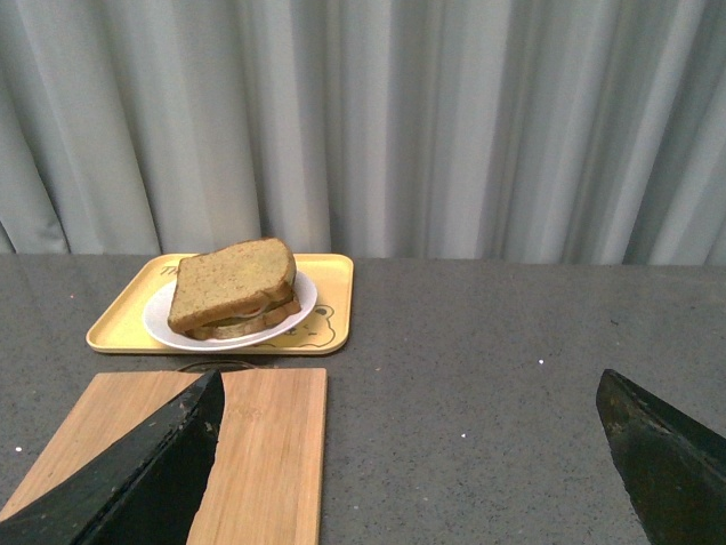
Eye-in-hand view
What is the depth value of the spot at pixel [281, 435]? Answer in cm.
38.4
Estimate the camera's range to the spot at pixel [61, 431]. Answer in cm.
40.5
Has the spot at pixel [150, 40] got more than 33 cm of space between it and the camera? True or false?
true
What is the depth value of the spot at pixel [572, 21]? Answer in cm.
56.8
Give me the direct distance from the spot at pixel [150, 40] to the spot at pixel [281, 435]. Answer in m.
0.508
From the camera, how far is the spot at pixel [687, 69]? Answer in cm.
59.7
